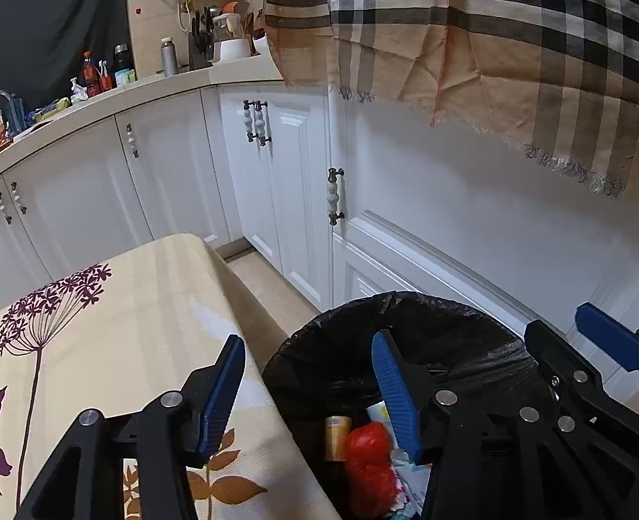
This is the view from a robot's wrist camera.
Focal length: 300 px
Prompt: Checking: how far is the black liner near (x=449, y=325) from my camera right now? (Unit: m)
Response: about 0.298 metres

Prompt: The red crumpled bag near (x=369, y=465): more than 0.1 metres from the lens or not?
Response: yes

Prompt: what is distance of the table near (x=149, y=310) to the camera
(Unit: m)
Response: about 0.198 metres

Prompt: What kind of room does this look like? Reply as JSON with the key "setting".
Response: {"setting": "kitchen"}

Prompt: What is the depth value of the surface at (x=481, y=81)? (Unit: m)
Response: about 0.217 metres

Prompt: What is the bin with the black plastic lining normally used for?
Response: Holding trash

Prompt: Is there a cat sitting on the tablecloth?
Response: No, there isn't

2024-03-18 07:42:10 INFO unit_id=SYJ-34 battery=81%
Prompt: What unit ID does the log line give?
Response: SYJ-34

